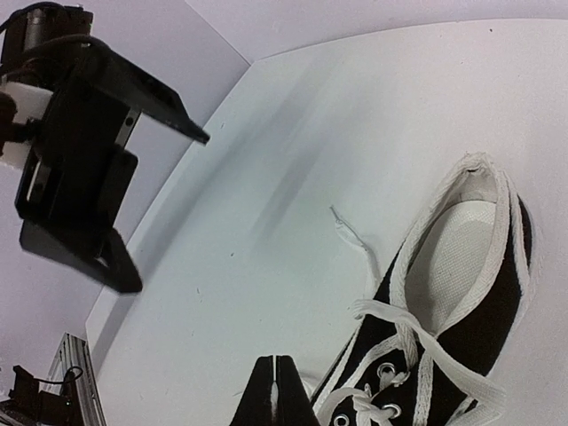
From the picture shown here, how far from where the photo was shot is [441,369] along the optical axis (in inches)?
3.74

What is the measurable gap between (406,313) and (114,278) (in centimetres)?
13.1

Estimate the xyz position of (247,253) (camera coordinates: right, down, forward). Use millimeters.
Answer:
(-32, 42, 317)

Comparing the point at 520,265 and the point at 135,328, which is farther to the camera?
the point at 135,328

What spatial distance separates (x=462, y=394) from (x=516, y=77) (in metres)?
0.261

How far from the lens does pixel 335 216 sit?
265 mm

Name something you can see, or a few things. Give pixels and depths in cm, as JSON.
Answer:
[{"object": "shoe", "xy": [461, 303], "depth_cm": 9.9}]

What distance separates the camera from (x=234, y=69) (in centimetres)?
64.7

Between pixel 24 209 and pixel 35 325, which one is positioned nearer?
pixel 24 209

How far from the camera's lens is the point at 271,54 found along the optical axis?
0.592 m

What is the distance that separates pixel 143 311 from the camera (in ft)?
1.321

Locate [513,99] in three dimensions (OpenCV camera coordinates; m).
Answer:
(0.199, -0.096, 0.191)

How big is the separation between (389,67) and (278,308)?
11.68 inches

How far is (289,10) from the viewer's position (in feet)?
1.457

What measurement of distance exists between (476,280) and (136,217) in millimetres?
611

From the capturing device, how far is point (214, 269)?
0.340m

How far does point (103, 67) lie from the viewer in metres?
0.123

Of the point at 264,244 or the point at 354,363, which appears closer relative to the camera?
the point at 354,363
